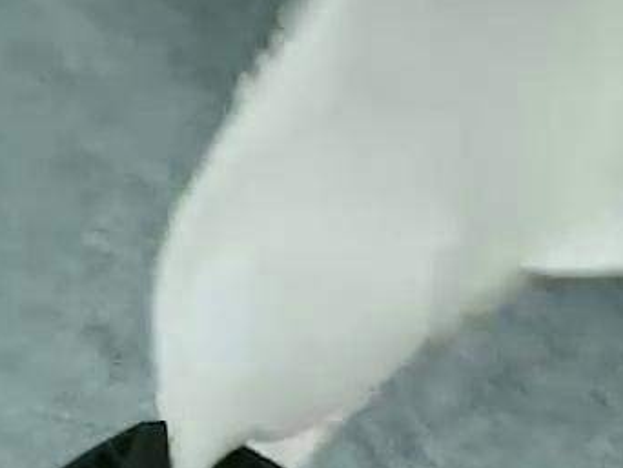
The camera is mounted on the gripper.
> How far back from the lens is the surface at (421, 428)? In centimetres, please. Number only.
23.7
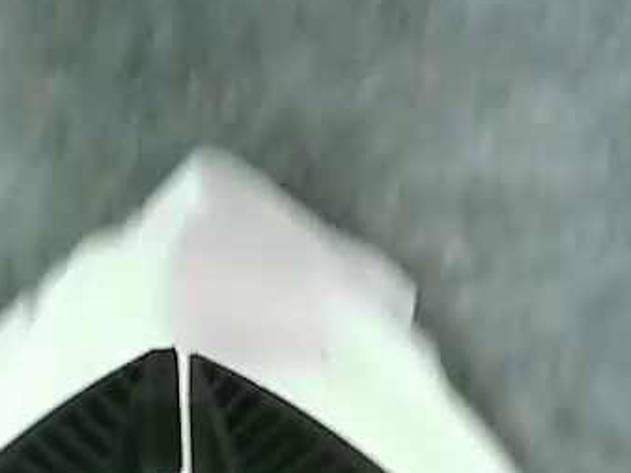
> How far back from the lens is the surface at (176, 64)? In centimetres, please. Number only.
17.1
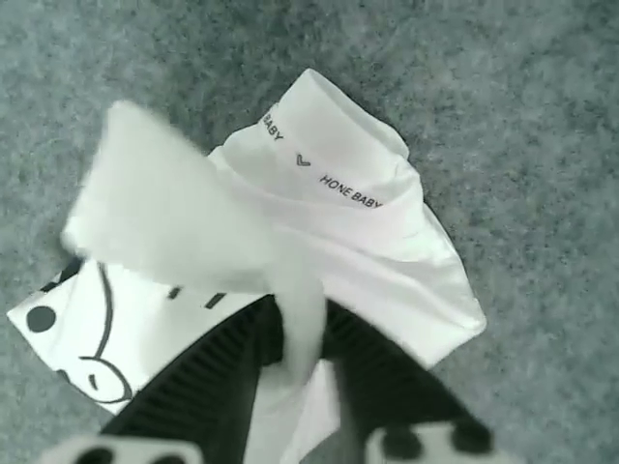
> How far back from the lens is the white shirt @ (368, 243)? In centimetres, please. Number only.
16.8
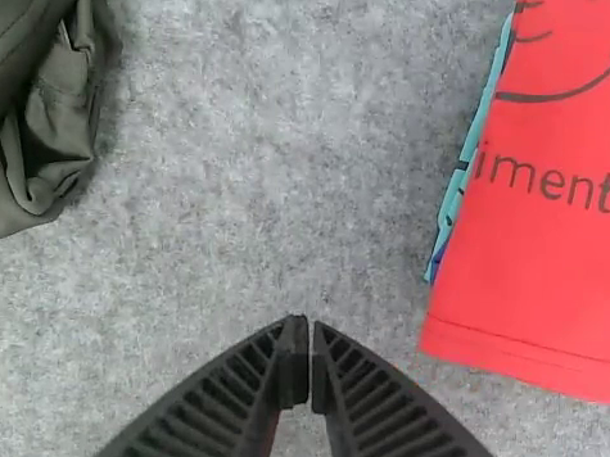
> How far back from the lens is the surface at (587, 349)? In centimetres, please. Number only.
23.9
